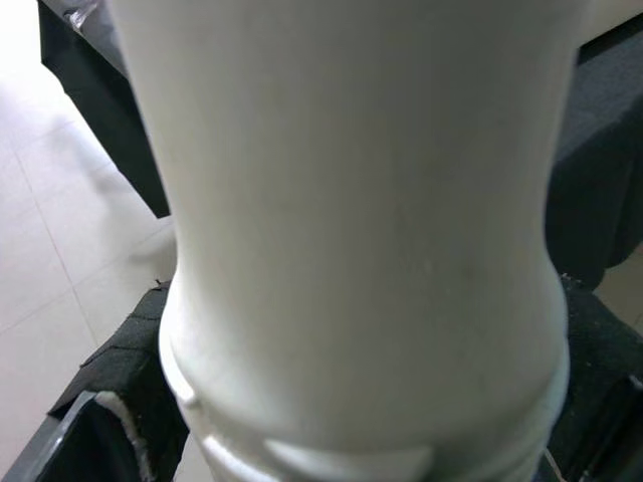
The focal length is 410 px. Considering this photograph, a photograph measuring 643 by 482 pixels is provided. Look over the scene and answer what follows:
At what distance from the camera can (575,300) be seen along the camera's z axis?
0.071 metres

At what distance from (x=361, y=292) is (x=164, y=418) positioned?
42 millimetres

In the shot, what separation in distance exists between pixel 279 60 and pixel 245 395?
0.044 m

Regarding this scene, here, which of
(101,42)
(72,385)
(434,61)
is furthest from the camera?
(101,42)

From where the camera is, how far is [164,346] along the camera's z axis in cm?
6.5

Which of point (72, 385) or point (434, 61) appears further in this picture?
point (72, 385)

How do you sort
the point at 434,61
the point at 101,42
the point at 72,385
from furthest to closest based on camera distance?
the point at 101,42 > the point at 72,385 > the point at 434,61

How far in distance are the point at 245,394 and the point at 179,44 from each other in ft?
0.149

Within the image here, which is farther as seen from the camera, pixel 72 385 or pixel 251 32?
pixel 72 385

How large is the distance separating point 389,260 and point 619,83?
0.263 meters

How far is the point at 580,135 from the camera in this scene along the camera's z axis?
220 millimetres

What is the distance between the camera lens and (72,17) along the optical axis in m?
0.561

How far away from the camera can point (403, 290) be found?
5.2 cm

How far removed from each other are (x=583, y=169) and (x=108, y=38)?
0.519m

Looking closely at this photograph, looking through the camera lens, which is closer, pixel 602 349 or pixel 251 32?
pixel 251 32

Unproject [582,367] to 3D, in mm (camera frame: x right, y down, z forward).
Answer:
(39, 20, 64)

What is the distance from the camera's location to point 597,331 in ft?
0.214

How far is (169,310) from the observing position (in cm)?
6.7

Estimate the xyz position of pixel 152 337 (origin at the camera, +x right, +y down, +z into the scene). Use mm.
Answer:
(-28, 16, 66)

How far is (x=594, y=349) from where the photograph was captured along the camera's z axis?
0.207 ft

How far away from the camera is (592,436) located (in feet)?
0.207

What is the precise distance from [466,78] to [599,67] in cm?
27.6

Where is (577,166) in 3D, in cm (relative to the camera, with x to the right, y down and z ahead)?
(12.5, -3.6, 20.7)
